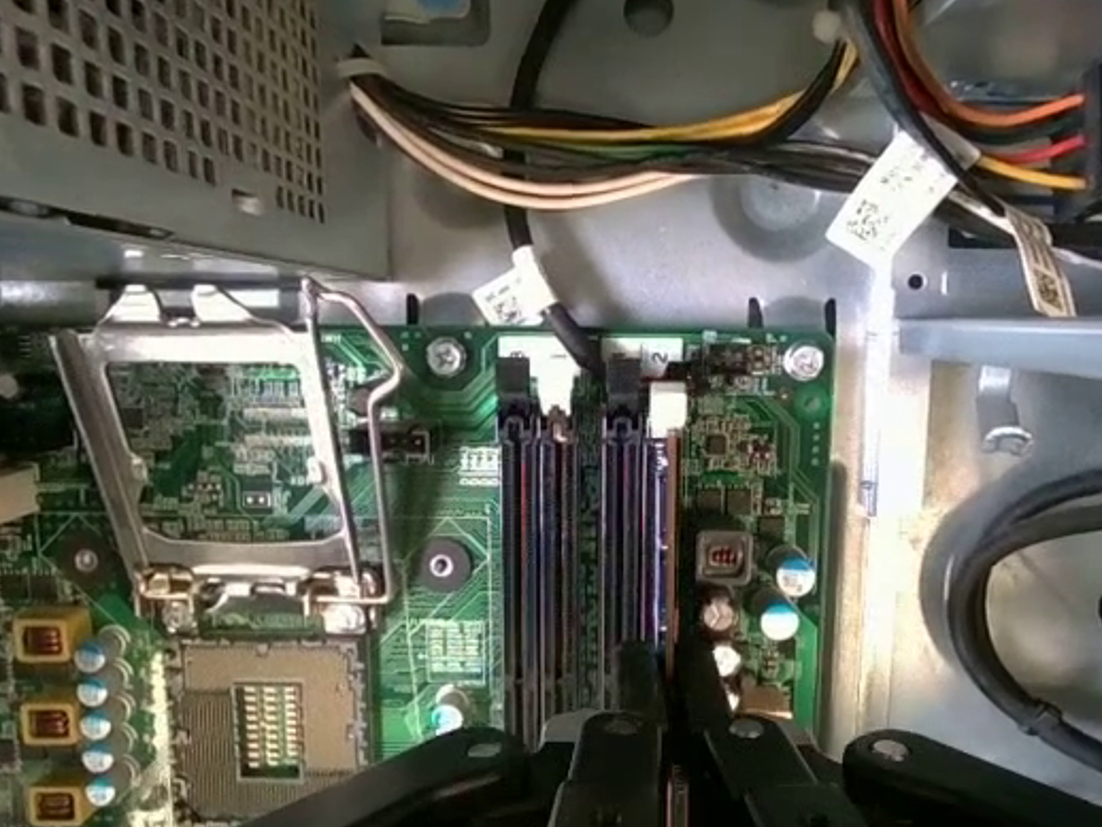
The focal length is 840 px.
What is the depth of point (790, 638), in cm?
17.8
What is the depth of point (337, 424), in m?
0.164
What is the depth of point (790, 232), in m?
0.178
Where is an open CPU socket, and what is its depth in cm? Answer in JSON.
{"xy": [269, 696], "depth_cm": 18.0}
